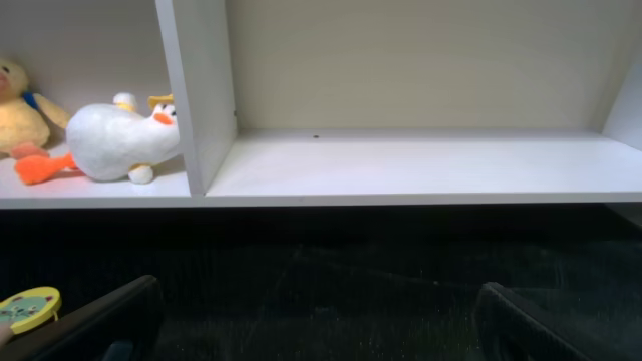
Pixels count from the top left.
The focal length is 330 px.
[request] Give me the fingertip distance to the yellow duck located at (23, 125). No need to be exact.
[reply] approximately 44 cm
[request] Sideways, where's the white duck plush located at (121, 141) compared to the fingertips? No need to be exact.
[reply] 19 cm to the left
[request] What forward distance along the tool axis separates the fingertips from the white duck plush located at (121, 141)? No need to be exact.
[reply] approximately 21 cm
